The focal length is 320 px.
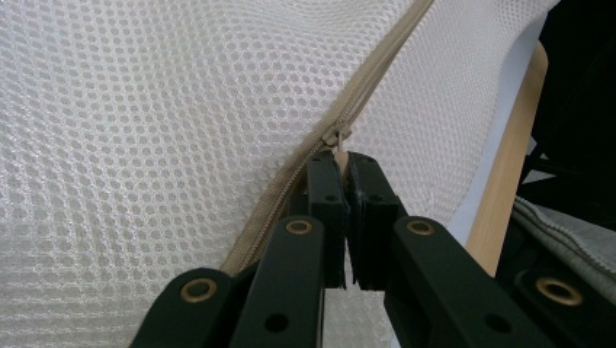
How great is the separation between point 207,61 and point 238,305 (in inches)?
3.39

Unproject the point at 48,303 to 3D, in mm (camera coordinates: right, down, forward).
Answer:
(-85, 43, 103)

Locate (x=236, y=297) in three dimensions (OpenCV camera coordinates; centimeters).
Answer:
(-1.4, 2.4, 6.1)

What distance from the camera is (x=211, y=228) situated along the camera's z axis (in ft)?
0.34

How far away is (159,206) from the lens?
100 millimetres

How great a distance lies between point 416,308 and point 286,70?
0.09 metres

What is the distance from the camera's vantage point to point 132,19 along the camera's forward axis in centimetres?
12.8

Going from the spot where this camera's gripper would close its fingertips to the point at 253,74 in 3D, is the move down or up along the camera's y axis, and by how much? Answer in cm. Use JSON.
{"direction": "up", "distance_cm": 3.7}

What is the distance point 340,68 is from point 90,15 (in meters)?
0.10

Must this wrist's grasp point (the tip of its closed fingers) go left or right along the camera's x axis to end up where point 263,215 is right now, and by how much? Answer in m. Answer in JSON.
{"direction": "left", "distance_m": 0.025}

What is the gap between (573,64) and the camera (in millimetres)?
342

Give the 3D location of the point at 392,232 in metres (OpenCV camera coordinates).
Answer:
(0.019, 0.013, 0.072)

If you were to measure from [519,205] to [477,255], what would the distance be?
3.90 inches

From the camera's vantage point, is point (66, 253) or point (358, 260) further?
point (66, 253)

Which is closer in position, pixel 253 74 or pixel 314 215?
pixel 314 215

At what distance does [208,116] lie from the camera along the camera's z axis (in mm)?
111

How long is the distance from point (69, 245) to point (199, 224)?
48 millimetres

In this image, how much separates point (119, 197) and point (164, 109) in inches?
1.31

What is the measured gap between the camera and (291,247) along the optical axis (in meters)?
0.07

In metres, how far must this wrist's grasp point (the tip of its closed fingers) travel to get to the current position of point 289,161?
0.02

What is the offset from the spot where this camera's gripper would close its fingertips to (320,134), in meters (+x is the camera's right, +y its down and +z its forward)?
(-0.005, -0.017, 0.007)

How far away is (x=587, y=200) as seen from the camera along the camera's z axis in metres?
0.35

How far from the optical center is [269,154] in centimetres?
11.3

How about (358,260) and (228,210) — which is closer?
(358,260)

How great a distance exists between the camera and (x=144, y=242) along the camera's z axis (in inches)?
4.05
